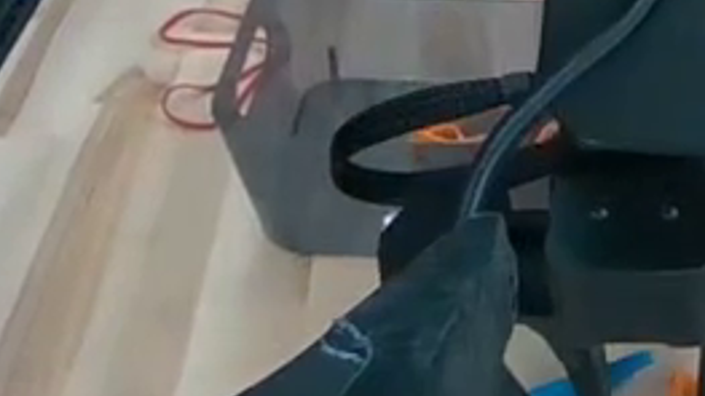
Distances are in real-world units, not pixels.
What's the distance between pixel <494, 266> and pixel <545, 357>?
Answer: 11.3 inches.
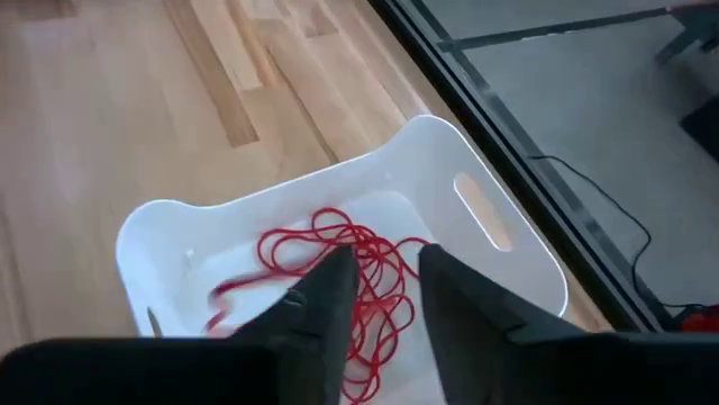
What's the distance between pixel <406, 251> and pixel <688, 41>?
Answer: 118.5 inches.
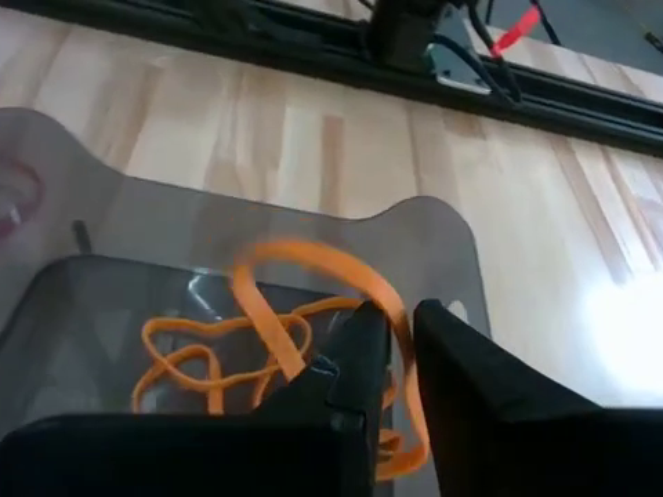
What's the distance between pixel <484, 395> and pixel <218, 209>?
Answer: 6.5 inches.
